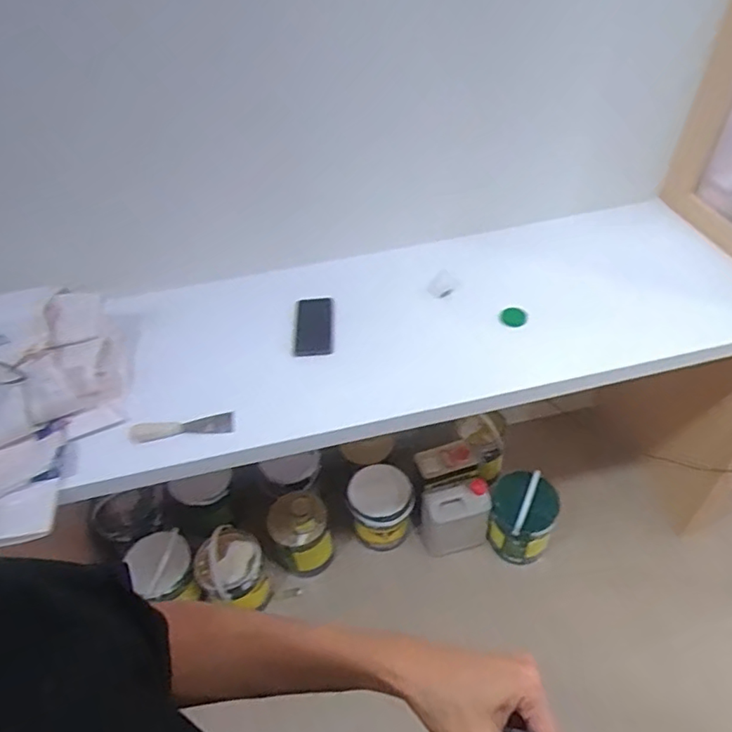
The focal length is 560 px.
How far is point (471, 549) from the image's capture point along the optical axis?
1562 millimetres

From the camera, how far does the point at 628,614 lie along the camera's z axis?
56.99 inches

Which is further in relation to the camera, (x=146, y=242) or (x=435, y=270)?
(x=435, y=270)

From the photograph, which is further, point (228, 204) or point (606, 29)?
point (606, 29)

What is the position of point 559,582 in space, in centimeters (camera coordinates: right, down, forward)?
(52.4, 58.4, 151.2)

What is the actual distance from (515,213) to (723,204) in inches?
17.61

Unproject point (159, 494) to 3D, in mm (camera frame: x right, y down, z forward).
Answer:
(-524, 326, 1422)

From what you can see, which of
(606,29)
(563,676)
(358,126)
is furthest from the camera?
(563,676)

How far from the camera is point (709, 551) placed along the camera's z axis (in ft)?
4.715

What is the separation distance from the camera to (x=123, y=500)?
1.387m

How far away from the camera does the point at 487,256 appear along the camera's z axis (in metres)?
1.148

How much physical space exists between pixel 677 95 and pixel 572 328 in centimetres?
58.3

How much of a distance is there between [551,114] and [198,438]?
0.970 metres

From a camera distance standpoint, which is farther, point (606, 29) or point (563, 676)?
point (563, 676)

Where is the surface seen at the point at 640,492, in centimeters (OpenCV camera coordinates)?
(73.8, 33.9, 150.3)

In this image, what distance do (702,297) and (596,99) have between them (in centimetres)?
47.9

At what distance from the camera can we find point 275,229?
3.675 ft

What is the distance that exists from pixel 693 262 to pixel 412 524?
3.152ft

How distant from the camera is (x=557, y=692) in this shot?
1417 mm

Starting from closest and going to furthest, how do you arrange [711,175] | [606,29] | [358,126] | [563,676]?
[358,126]
[606,29]
[711,175]
[563,676]

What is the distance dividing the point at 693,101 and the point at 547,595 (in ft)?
4.098

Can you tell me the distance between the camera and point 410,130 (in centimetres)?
103.0

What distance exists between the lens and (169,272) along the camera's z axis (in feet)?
3.724
